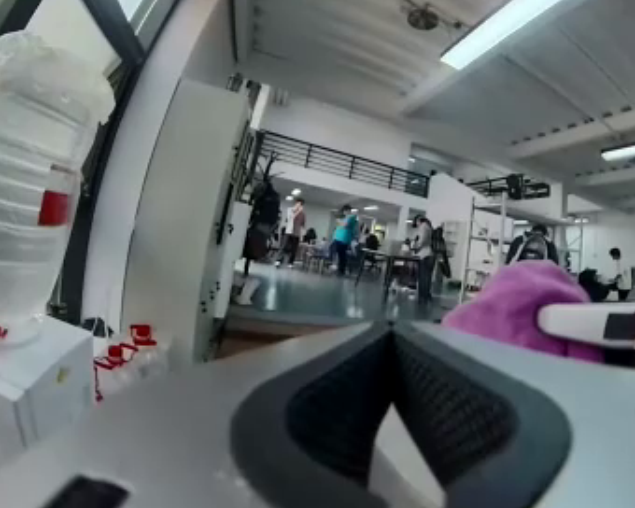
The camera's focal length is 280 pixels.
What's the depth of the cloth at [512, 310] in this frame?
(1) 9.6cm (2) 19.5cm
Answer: 2
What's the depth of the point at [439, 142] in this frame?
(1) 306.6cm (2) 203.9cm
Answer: 1
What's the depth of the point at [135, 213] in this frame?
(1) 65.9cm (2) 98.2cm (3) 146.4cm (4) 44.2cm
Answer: 3
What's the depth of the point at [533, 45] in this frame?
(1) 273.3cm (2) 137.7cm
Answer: 2
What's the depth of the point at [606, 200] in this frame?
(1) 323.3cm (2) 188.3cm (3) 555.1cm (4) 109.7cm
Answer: 1
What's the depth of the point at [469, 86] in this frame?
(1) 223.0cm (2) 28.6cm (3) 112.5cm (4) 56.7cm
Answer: 1
